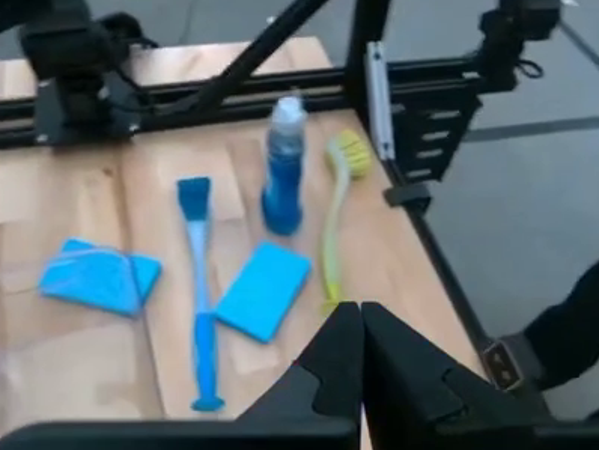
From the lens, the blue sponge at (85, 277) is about 50 centimeters away.
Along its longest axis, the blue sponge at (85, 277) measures 11 centimeters.
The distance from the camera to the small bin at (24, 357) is 45 centimeters.
